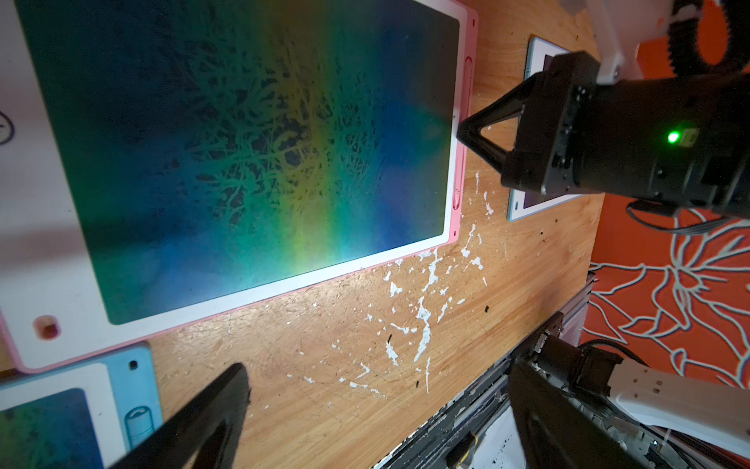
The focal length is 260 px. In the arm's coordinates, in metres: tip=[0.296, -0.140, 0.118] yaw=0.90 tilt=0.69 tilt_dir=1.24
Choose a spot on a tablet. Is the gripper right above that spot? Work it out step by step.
Tablet: pixel (233, 155)
Spot straight below the gripper: (286, 280)
Gap right in the image ≈ -0.021 m
Gap up in the image ≈ 0.074 m
Image right, in the arm's axes = (cos(yaw), sin(yaw)) = (cos(0.90), sin(0.90)) = (0.622, 0.783)
Image up, in the arm's axes = (-sin(yaw), cos(yaw)) = (-0.783, 0.622)
Move = gap right × image right + gap up × image up = -0.021 × (0.622, 0.783) + 0.074 × (-0.783, 0.622) = (-0.071, 0.030) m
Goal = tip + move = (0.296, -0.140) + (-0.071, 0.030) = (0.225, -0.110) m
Length of the move = √((-0.071)² + 0.030²) = 0.077 m
Lined up (within 0.02 m)? 0.077 ≥ 0.02, so no
